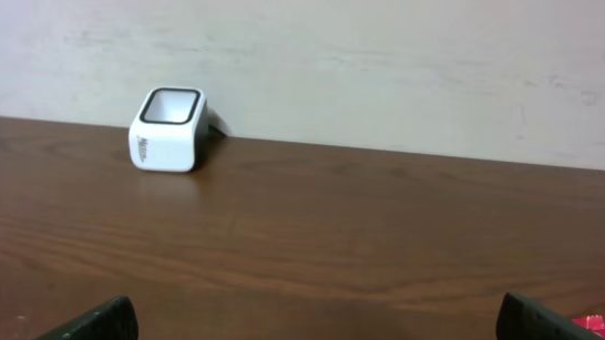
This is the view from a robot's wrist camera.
The boxy white scanner at (x=167, y=133) lies to the gripper's left.
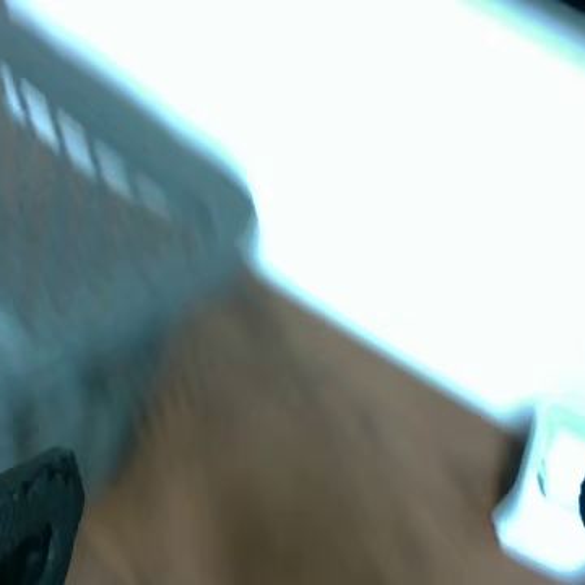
The grey basket at (x=26, y=226) lies to the gripper's left.
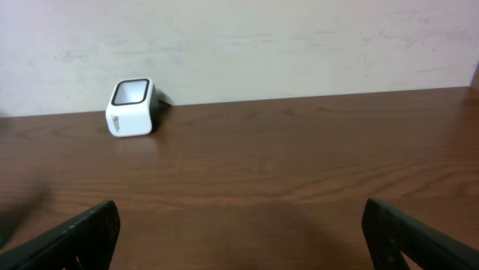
The boxy white scanner at (x=132, y=108) lies to the gripper's left.
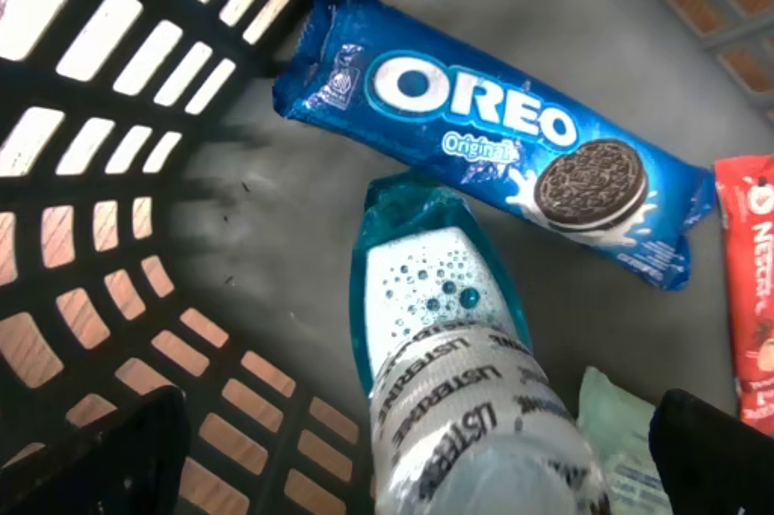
The Oreo pack at (x=384, y=82) lies to the gripper's left.
